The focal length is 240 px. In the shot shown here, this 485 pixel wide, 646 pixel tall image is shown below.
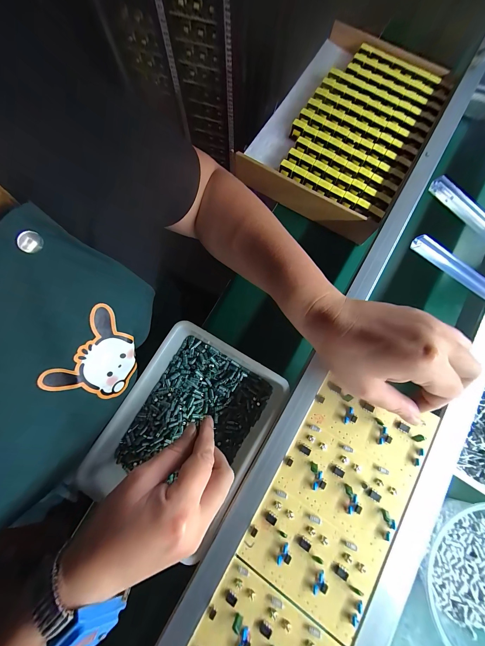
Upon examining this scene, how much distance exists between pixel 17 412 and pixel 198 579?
0.696 ft

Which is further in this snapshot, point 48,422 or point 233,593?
point 233,593

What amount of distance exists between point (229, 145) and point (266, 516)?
976 mm

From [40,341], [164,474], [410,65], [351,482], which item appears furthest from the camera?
[410,65]

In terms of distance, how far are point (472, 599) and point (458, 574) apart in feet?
0.074

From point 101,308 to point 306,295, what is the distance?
6.83 inches

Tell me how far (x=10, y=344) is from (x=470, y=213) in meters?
0.427

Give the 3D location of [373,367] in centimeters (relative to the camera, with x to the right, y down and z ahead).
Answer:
(10.0, 3.4, 18.1)

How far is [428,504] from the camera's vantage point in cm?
21.1

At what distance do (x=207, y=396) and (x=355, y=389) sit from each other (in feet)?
0.567

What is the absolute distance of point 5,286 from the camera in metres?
0.154

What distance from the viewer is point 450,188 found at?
9.11 inches

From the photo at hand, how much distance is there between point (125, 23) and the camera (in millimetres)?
591

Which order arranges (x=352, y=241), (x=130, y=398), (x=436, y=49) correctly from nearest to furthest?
(x=130, y=398) → (x=352, y=241) → (x=436, y=49)

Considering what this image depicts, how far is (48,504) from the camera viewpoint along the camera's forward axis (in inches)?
12.05

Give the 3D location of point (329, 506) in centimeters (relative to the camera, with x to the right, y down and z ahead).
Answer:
(8.1, 17.0, 22.0)

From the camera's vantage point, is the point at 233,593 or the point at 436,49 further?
the point at 436,49

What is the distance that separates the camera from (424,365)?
0.162 m

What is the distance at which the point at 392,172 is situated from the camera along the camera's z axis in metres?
0.344

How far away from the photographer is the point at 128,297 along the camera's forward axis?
0.745 ft

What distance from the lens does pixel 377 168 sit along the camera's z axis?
347 millimetres

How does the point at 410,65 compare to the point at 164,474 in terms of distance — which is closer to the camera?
the point at 164,474

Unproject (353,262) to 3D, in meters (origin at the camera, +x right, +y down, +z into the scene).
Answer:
(0.182, -0.099, 0.390)
